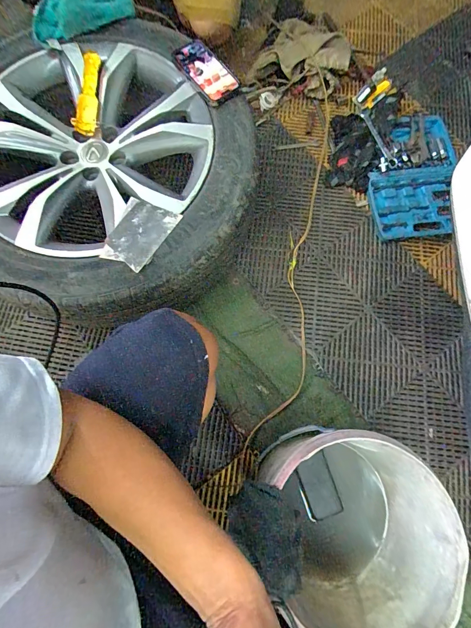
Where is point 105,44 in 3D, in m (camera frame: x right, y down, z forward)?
(-0.299, -0.619, 0.763)

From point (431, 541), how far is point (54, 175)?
100.2cm

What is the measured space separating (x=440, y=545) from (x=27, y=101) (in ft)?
3.831

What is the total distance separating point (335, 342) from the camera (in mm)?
853

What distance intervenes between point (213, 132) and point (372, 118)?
0.557 meters

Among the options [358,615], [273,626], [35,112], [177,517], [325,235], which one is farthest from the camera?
[325,235]

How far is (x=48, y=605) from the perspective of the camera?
10.88 inches

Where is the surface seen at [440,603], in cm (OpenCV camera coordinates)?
(29.7, 42.1, 48.2)

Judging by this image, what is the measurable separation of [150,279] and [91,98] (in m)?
0.452

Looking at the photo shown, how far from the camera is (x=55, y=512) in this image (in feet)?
1.152

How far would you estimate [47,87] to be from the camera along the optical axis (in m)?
0.738

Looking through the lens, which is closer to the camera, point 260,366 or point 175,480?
point 175,480

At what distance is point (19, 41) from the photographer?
68.6 cm

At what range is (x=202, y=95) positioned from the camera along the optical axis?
72.2 cm

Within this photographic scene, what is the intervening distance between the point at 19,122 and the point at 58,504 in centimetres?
77.0

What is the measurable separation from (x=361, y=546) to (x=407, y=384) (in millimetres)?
373

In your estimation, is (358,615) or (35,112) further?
(35,112)

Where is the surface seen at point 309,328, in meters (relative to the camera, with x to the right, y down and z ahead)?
(0.191, 0.037, 0.862)

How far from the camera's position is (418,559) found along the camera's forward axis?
55.7 cm

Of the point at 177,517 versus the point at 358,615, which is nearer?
the point at 177,517

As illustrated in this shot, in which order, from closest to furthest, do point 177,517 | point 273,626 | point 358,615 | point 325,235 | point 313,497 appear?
point 273,626, point 177,517, point 358,615, point 313,497, point 325,235

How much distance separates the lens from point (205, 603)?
279 millimetres

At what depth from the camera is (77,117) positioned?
76.0 centimetres
